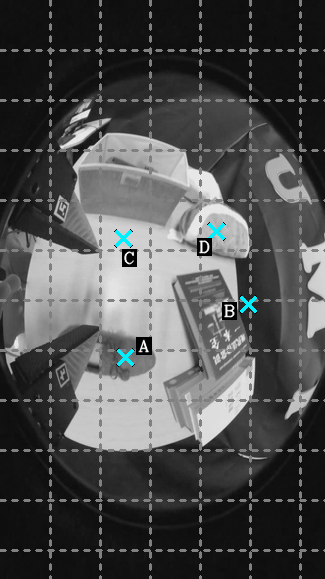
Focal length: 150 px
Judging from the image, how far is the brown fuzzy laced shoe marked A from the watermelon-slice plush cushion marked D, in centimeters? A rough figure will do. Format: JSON {"result_cm": 38}
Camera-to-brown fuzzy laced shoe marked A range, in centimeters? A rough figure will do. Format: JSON {"result_cm": 22}
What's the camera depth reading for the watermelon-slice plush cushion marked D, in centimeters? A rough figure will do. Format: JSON {"result_cm": 33}
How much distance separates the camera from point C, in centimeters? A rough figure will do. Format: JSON {"result_cm": 33}
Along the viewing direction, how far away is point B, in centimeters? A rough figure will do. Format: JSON {"result_cm": 51}
